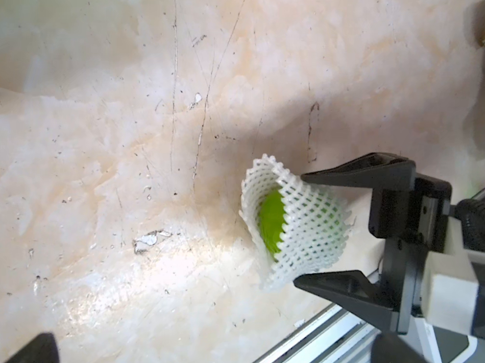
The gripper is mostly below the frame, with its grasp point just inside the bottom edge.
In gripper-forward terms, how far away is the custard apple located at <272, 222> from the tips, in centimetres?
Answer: Close to 14.4 cm.
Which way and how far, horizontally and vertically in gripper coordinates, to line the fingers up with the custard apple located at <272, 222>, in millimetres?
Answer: Aligning the claw with the custard apple located at <272, 222> in the gripper frame takes 45 mm right and 60 mm down.
